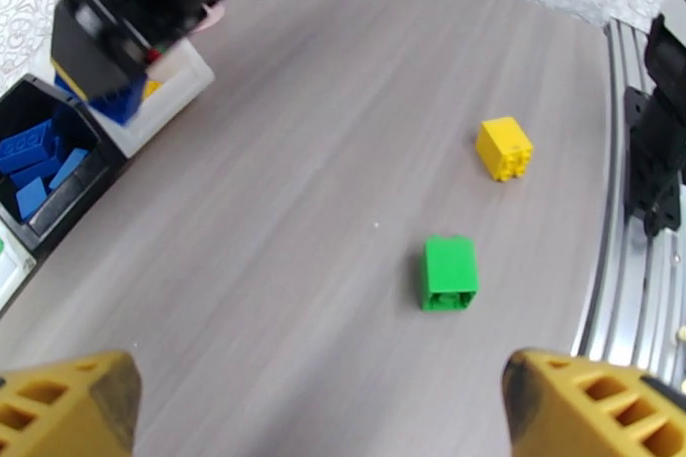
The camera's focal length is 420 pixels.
am i left of the green brick at column 449, row 280
Answer yes or no. -> yes
my fingertips and the black container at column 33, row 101: how far apart in cm? -> approx. 43.8 centimetres
How far past the fingertips, in the pointing direction, is the green brick at column 449, row 280 in cm? -> approx. 12.6 centimetres
Estimate how far the blue brick at column 47, row 168 sits to the left or right of the gripper tips. [cm] -> left by 26.5 centimetres
Sideways move to line up with the yellow lego at column 502, row 143, please. [cm] -> right by 14.7 centimetres
